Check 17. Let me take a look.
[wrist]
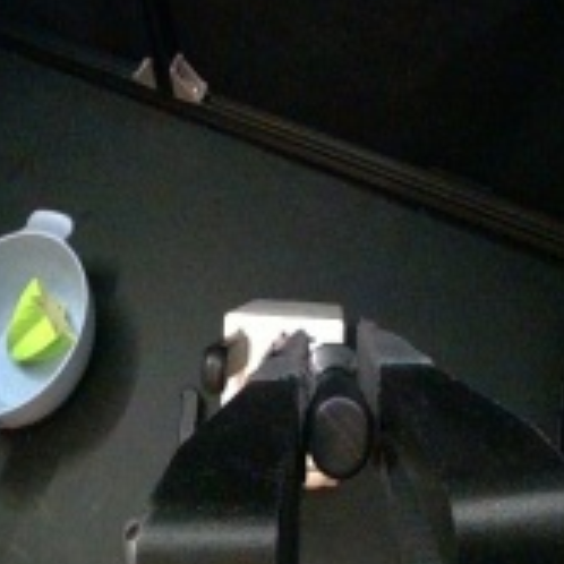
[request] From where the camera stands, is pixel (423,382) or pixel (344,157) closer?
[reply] pixel (423,382)
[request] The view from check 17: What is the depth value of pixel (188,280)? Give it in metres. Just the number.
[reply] 0.488
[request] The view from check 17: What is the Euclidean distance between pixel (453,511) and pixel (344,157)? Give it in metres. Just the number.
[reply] 0.452
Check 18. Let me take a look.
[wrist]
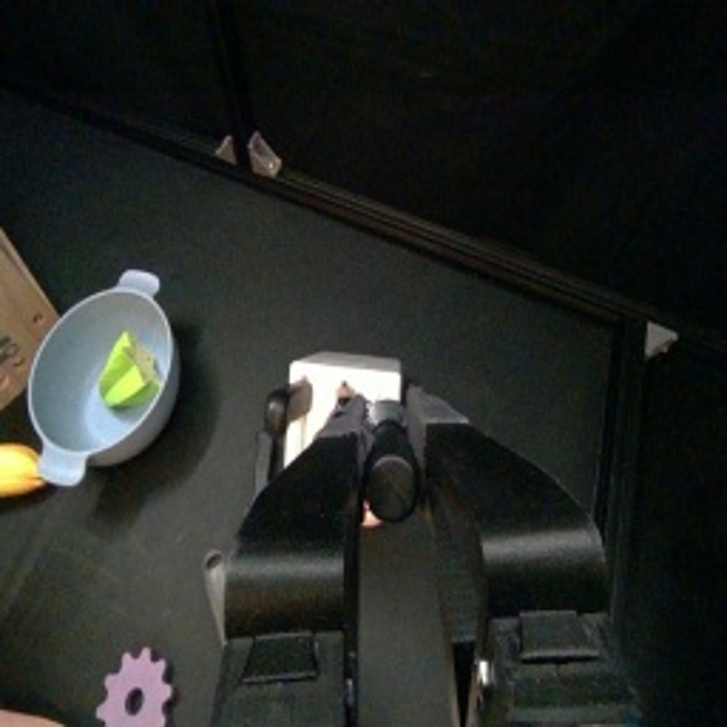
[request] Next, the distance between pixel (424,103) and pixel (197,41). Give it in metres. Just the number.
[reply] 0.237
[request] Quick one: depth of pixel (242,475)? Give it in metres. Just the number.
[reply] 0.394
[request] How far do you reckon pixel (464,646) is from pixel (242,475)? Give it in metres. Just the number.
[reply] 0.322
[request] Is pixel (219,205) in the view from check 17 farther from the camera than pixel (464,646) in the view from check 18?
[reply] yes
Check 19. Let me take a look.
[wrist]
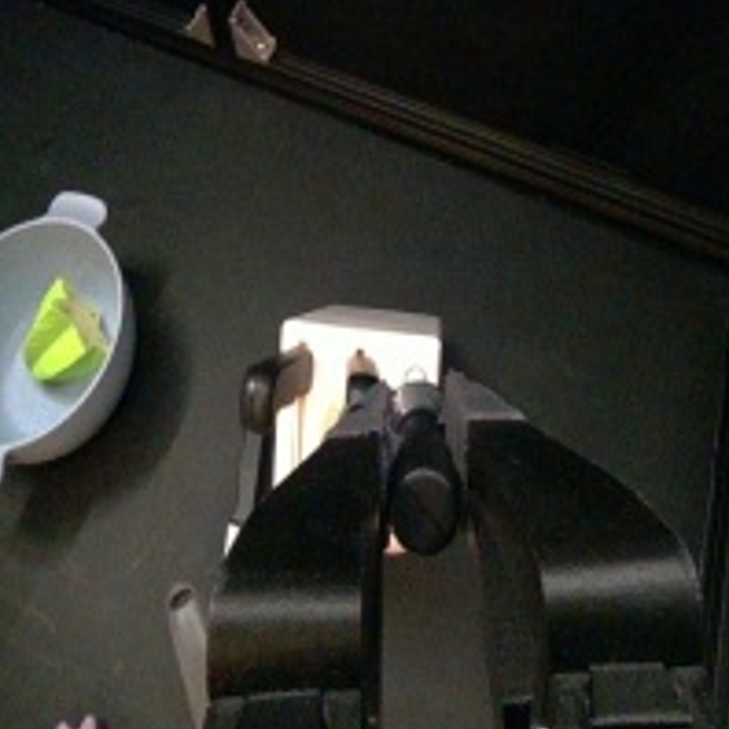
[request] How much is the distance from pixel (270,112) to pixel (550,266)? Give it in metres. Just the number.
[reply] 0.249
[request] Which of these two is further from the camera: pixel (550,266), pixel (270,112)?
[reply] pixel (270,112)
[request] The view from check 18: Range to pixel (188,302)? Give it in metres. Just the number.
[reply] 0.472
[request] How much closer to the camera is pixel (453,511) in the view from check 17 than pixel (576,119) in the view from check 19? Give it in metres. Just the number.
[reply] 0.317
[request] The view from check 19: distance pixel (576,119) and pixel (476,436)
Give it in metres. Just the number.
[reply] 0.337
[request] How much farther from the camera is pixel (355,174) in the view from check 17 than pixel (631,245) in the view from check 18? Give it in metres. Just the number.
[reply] 0.123
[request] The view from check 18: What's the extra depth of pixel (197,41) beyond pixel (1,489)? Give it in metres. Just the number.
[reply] 0.065
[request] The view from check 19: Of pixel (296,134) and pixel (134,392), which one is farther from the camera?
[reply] pixel (296,134)
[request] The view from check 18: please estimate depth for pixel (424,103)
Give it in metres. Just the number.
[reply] 0.381
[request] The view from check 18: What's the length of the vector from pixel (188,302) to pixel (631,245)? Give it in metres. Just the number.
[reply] 0.429
